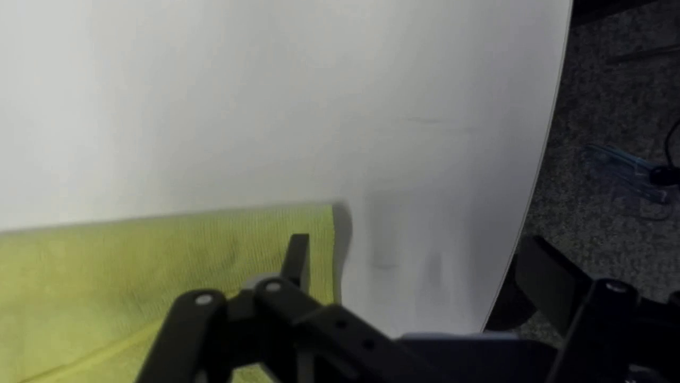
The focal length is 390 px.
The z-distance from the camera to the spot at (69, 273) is 0.23 m.
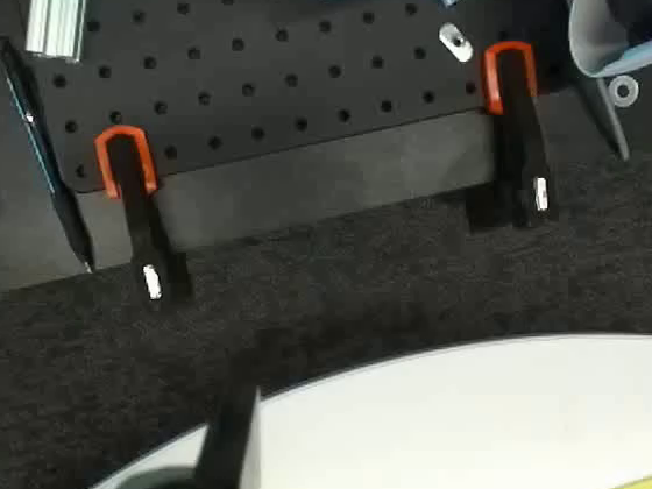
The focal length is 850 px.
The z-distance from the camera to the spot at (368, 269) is 1.45 m.
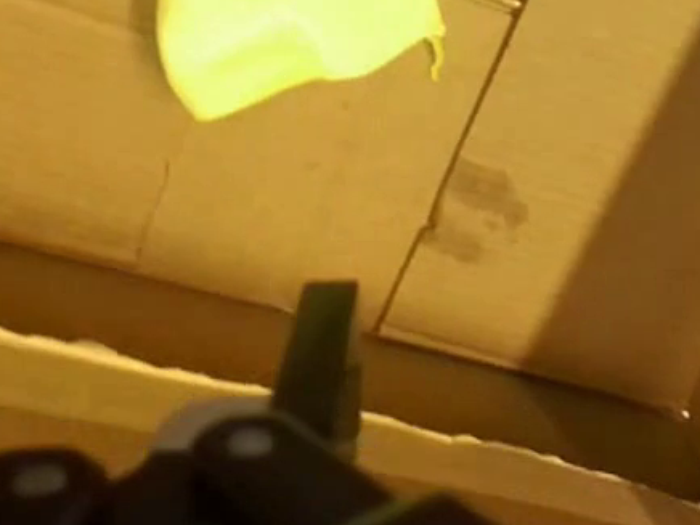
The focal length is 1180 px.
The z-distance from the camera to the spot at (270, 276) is 0.53 m.
